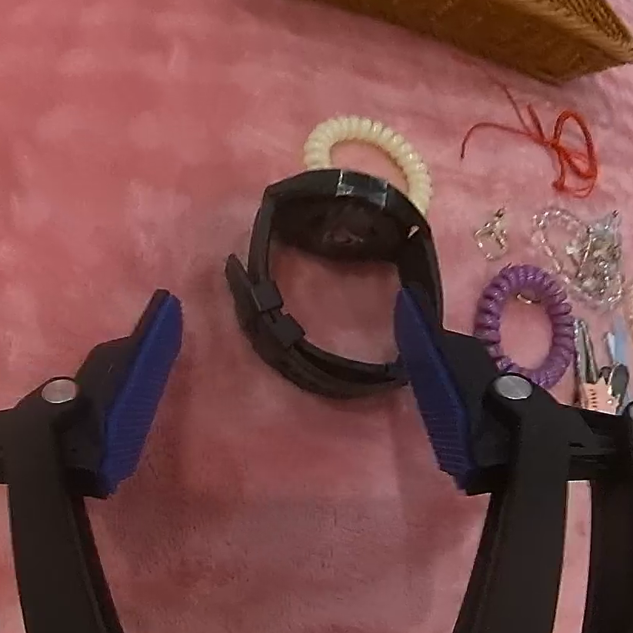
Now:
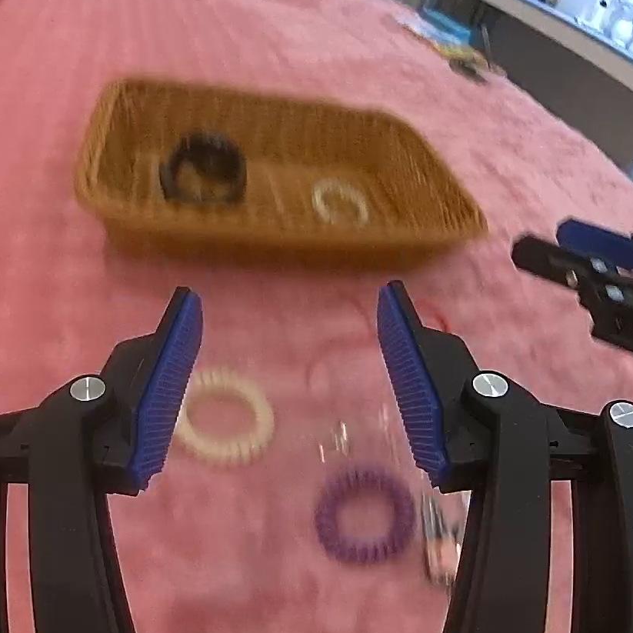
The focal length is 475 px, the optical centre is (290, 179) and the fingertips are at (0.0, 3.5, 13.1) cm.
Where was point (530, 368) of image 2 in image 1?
out of view
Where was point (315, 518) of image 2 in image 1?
[475, 313]
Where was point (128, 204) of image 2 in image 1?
out of view
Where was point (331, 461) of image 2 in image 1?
[488, 251]
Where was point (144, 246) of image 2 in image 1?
out of view
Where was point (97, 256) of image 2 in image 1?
out of view
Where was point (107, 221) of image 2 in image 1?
out of view
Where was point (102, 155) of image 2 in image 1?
out of view
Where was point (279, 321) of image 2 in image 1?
[429, 87]
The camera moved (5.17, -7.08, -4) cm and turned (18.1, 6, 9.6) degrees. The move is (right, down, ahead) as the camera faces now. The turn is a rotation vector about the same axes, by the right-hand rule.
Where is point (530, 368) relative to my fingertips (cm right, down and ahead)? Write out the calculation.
Match in image 1: out of view, so can't triangulate
Depth by eye ~ 29.8 cm
Right of the camera ~ 17.7 cm
Down from the camera ~ 13.9 cm
Offset = (right, down, depth) - fingertips = (17.7, 13.9, 29.8) - (0.0, 3.5, 13.1) = (17.7, 10.4, 16.7) cm
Would the fingertips close on that exact spot? no
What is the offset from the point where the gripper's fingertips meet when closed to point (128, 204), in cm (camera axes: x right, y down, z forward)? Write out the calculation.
Match in image 1: out of view, so can't triangulate
Depth by eye ~ 25.0 cm
Right of the camera ~ -8.9 cm
Down from the camera ~ 1.4 cm
Offset = (right, down, depth) - fingertips = (-8.9, 1.4, 25.0) - (0.0, 3.5, 13.1) = (-8.9, -2.1, 11.9) cm
Would the fingertips close on that exact spot? no
